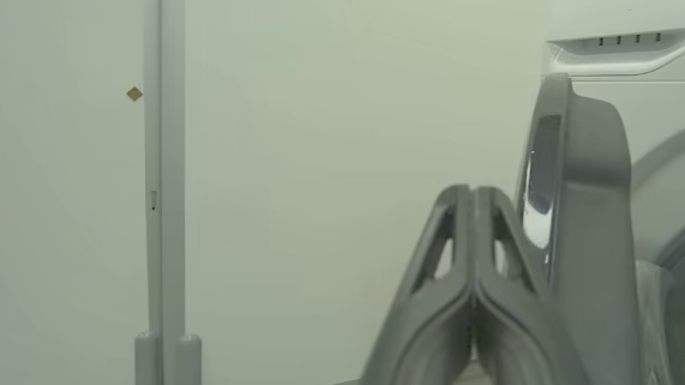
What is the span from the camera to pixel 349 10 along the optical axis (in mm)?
889

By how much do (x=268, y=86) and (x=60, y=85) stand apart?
256 mm

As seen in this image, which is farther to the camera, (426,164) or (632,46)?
(426,164)

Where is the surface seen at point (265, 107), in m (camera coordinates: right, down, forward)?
(-0.111, -0.126, 0.887)

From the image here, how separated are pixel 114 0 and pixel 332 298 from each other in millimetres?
526

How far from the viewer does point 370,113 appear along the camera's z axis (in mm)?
935

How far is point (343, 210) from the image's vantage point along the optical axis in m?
0.96

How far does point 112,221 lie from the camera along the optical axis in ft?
2.77

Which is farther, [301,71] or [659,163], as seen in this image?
[301,71]

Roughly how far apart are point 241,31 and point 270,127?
14.2cm

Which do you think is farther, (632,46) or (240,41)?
(240,41)

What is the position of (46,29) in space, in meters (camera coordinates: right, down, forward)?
(-0.357, -0.201, 0.772)

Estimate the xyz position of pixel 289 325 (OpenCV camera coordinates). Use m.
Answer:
(-0.080, 0.204, 0.968)

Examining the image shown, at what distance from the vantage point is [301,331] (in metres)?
0.98

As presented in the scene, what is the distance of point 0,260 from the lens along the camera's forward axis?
808 millimetres

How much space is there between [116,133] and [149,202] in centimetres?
10.1

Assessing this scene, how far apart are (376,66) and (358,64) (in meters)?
0.03

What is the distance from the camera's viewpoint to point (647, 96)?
1.253 ft

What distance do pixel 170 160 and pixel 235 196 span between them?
10.3 centimetres

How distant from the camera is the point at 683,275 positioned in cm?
37.5

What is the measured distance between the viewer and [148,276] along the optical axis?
878 mm
